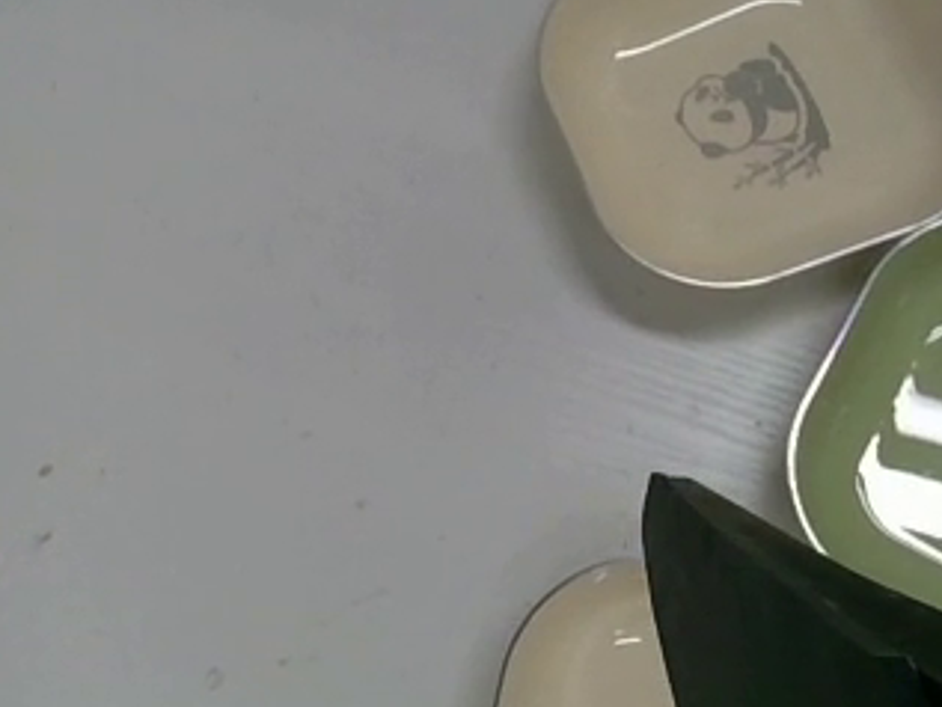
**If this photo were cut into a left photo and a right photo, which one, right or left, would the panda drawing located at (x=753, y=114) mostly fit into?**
Right.

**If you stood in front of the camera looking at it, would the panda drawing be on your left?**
Yes.

